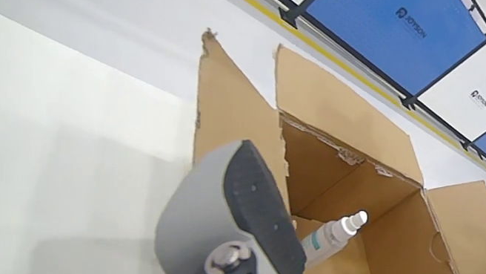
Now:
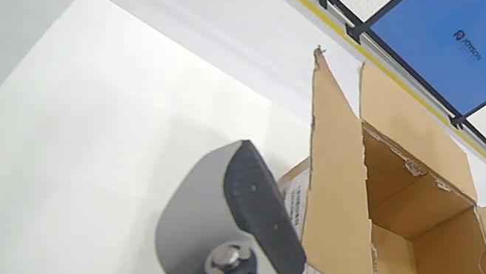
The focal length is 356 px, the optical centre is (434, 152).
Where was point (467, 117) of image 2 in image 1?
[418, 97]
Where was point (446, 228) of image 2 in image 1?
[394, 215]
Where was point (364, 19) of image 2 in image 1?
[298, 2]
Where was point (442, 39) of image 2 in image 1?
[384, 18]
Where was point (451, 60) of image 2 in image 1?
[396, 40]
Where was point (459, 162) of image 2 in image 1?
[401, 145]
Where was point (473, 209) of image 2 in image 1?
[420, 193]
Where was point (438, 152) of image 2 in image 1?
[376, 138]
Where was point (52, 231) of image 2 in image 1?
out of view
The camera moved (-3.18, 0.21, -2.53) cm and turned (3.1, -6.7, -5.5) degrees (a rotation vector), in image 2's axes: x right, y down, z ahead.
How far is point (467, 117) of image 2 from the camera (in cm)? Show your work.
In image 1: (418, 97)
Lens distortion: small
Corrected for the turn = (418, 97) rotated by (-3.1, 6.7, 5.5) degrees = (464, 117)
Shift in x = 464 - 467 = -3 px, too small to triangulate
Depth by eye: about 373.6 cm
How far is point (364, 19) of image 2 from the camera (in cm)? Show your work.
In image 1: (298, 2)
Lens distortion: small
Corrected for the turn = (298, 2) rotated by (-3.1, 6.7, 5.5) degrees = (359, 19)
Shift in x = 359 - 364 = -5 px, too small to triangulate
Depth by eye: about 256.8 cm
